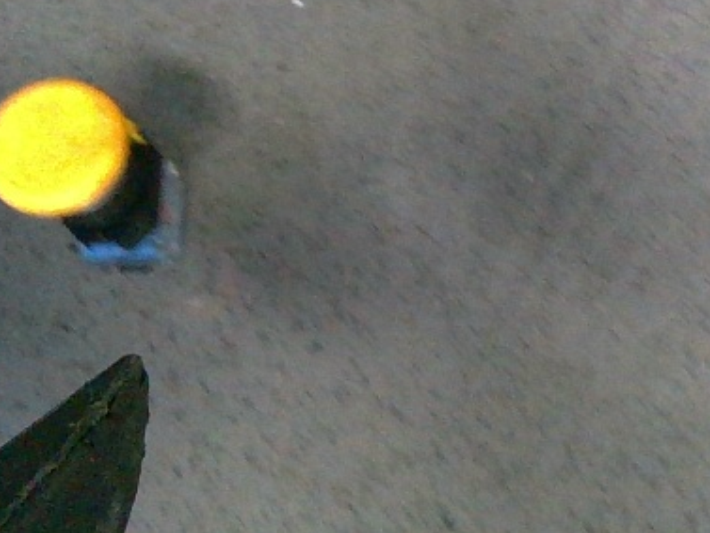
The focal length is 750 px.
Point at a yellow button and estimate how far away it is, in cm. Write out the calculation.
Position in the image: (55, 138)
Edge pixels: (3, 201), (107, 97)
Apparent size = sqrt((107 - 3)^2 + (201 - 97)^2) = 147 px
Real size ≈ 3.5 cm
Depth = focal length * real size / apparent size = 750 * 3.5 / 147 = 17.9 cm
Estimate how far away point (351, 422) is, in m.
0.233
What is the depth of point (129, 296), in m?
0.243
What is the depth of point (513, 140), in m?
0.265
